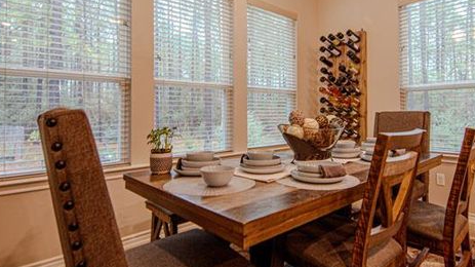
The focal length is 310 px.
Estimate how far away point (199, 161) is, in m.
1.504
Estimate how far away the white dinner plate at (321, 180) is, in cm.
123.2
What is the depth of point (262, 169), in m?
1.441
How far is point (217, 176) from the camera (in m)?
1.184
